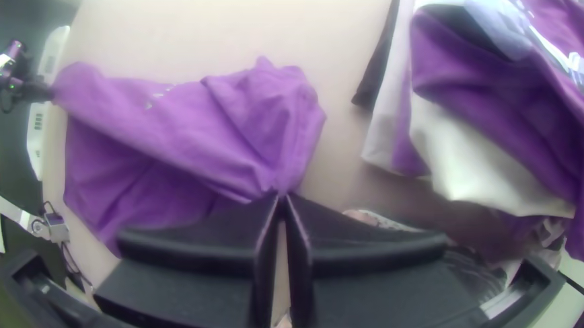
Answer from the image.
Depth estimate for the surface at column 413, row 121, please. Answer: 10 cm
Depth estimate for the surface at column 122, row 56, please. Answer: 28 cm
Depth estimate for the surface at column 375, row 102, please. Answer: 19 cm
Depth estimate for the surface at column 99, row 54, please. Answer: 30 cm
